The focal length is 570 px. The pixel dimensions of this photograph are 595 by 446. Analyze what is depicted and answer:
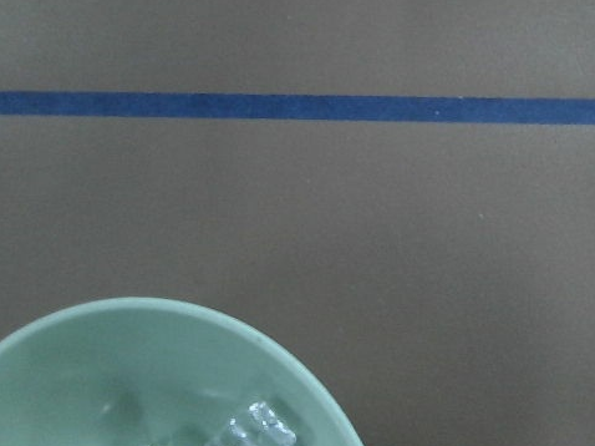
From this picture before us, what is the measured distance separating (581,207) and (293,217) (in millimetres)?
101

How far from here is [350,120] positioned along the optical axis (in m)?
0.211

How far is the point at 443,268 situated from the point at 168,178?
105 millimetres

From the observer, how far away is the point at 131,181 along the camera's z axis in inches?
8.57

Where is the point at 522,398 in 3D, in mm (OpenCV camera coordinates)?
(74, 58, 183)

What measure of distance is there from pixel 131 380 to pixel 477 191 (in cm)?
13.3

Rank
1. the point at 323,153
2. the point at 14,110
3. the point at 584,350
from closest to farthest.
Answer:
the point at 584,350 → the point at 323,153 → the point at 14,110

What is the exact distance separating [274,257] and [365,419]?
0.064 meters

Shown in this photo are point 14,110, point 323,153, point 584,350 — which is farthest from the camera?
point 14,110

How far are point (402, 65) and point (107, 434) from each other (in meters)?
0.166

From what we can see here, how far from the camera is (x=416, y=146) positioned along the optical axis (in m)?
0.206

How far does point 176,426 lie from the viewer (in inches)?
7.55

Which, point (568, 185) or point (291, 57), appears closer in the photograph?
point (568, 185)

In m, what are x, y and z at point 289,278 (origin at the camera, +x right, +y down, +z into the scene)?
(-0.003, 0.020, 0.202)

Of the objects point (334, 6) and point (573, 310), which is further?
point (334, 6)

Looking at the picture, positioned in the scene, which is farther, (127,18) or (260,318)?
(127,18)

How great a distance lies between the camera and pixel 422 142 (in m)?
0.206

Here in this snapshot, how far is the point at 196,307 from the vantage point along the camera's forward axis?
0.580 feet

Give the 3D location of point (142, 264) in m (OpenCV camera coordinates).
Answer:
(-0.056, 0.015, 0.211)

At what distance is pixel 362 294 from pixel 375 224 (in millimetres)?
25

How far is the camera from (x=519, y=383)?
184 millimetres

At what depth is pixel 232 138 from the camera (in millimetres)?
216

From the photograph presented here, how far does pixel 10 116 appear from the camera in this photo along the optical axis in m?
0.230
